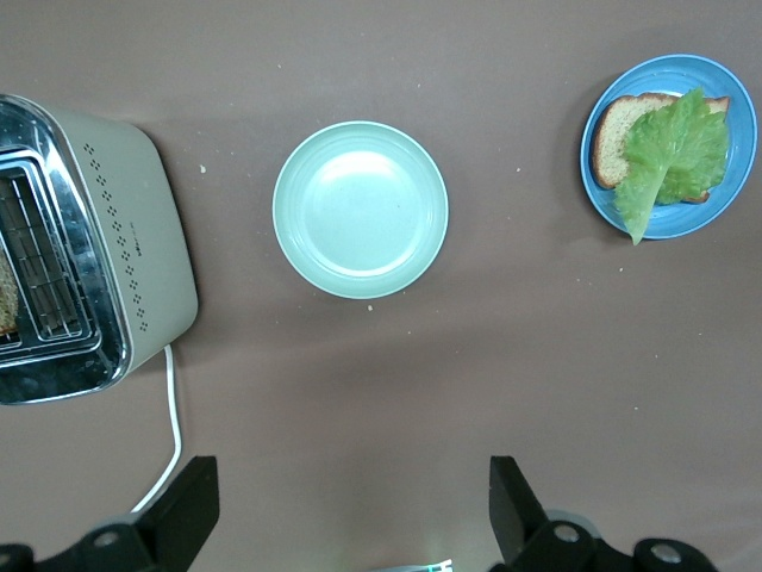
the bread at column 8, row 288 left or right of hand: Left.
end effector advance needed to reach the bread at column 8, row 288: 220 millimetres.
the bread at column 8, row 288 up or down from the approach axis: Up.
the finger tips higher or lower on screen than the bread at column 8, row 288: Lower.
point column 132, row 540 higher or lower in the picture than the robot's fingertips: Lower.
